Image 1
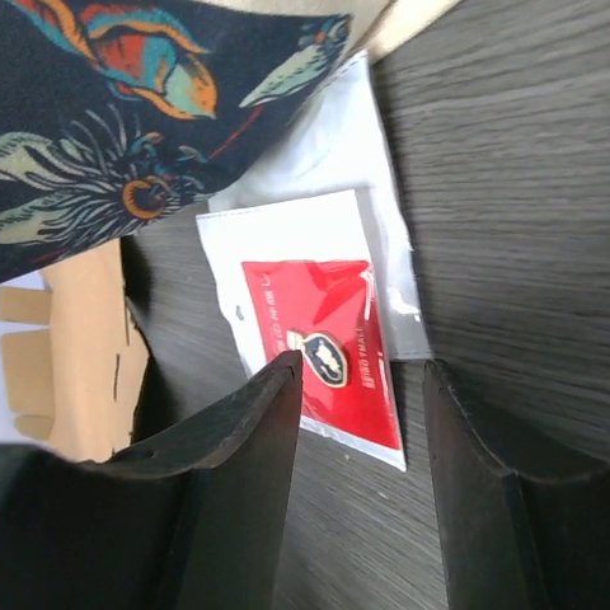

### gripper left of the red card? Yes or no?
No

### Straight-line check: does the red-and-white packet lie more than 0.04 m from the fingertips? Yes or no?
Yes

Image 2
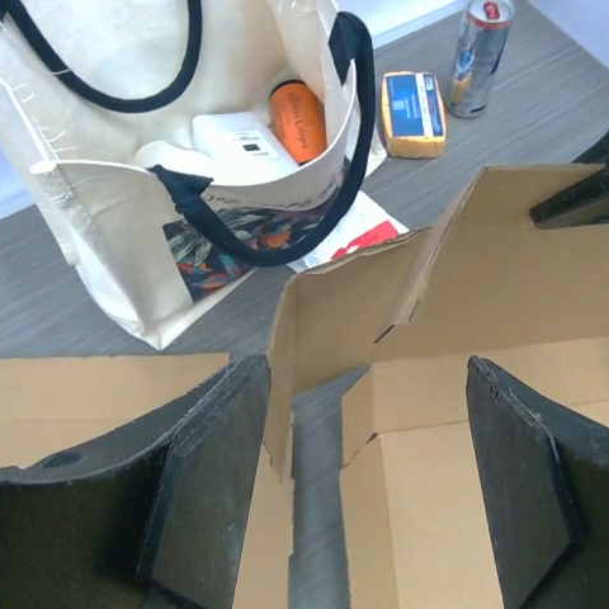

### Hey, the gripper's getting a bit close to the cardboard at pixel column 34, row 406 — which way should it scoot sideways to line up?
Left

